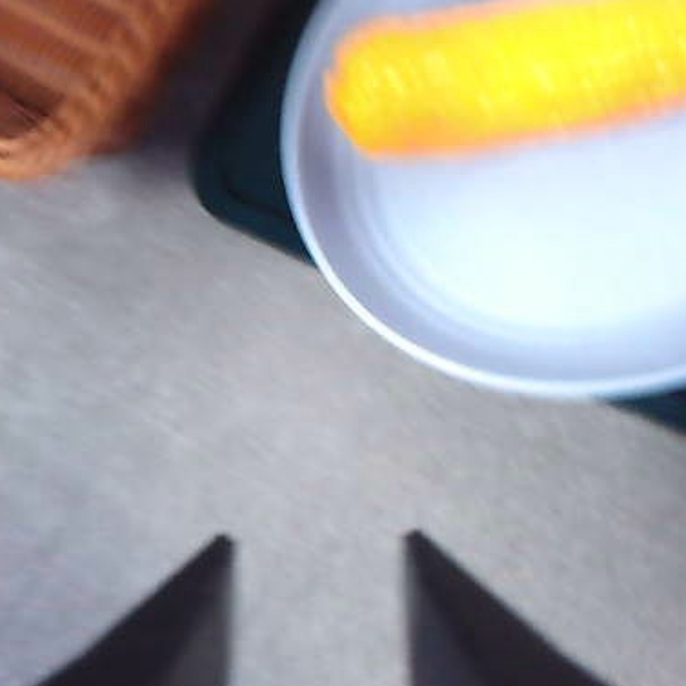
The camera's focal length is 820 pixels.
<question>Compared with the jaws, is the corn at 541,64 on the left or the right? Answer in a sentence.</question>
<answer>From the hand's current position, the corn at 541,64 is to the right.</answer>
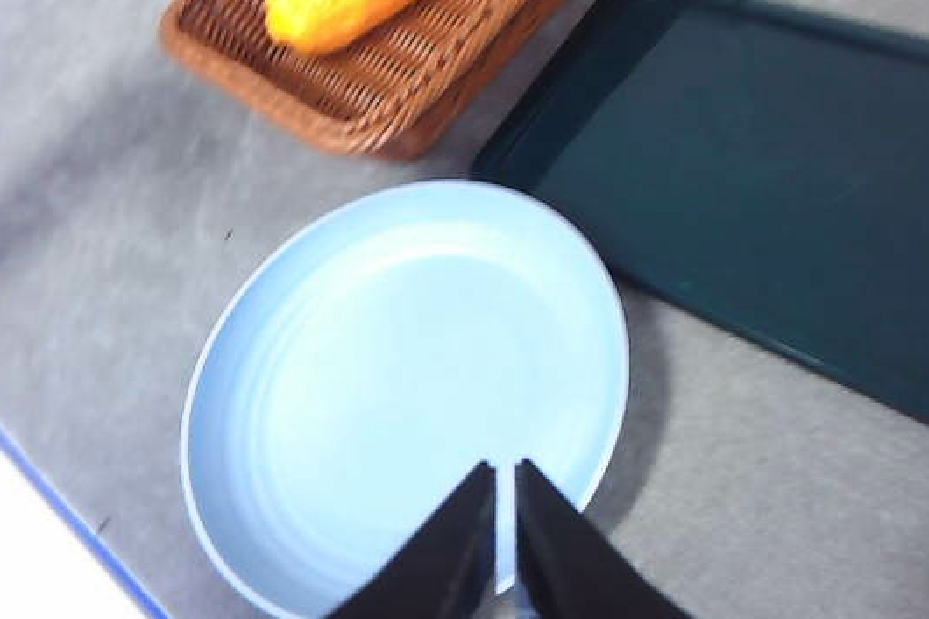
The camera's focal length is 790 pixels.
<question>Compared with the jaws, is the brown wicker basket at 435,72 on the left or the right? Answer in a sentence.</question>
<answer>From the hand's current position, the brown wicker basket at 435,72 is to the left.</answer>
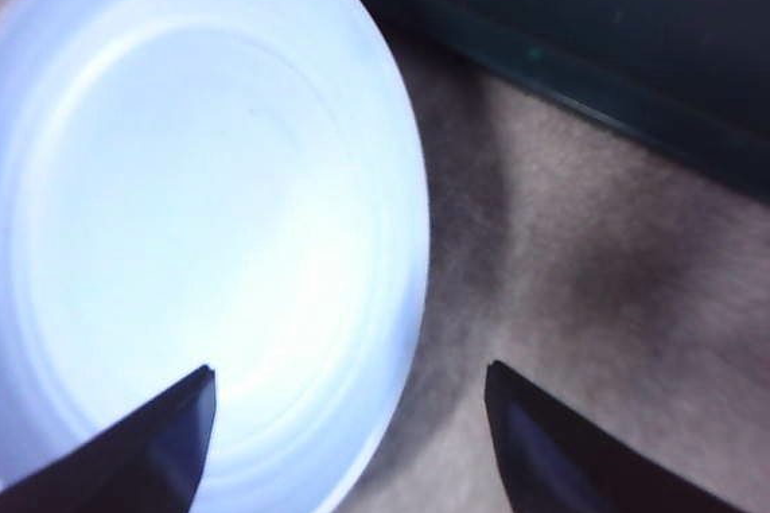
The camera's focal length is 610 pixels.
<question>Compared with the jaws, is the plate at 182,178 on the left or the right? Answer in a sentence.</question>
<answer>From the hand's current position, the plate at 182,178 is to the left.</answer>
